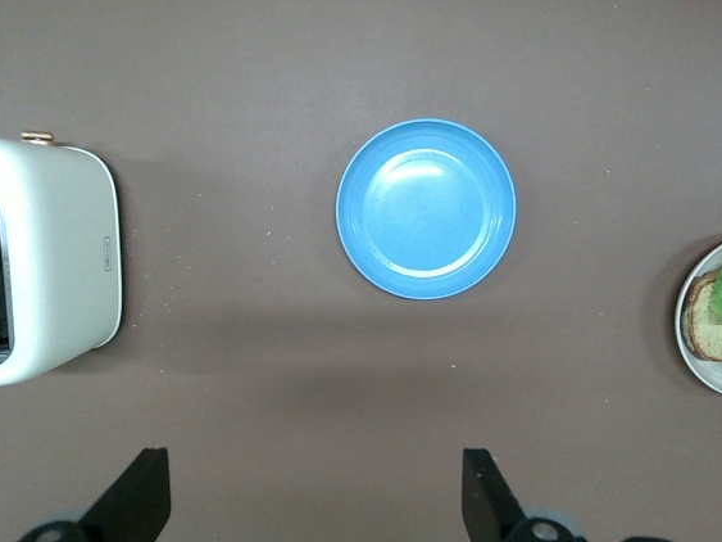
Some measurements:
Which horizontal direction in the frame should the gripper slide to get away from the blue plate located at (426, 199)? left
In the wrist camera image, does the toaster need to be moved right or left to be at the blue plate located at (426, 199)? right
